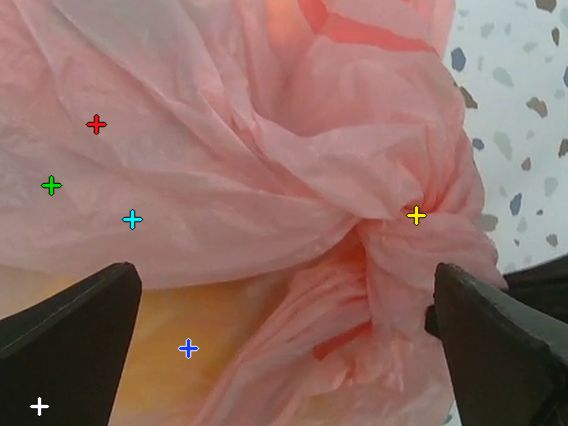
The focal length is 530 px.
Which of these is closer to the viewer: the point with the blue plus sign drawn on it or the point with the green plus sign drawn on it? The point with the green plus sign drawn on it.
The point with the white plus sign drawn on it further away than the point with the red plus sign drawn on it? No.
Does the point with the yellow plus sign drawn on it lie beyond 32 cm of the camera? No.
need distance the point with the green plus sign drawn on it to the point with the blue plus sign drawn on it 8.3 cm.
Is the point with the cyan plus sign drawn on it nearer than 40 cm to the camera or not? Yes.
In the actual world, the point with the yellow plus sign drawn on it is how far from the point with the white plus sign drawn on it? 11.3 cm.
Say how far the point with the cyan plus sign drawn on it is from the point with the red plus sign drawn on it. 2.8 cm.
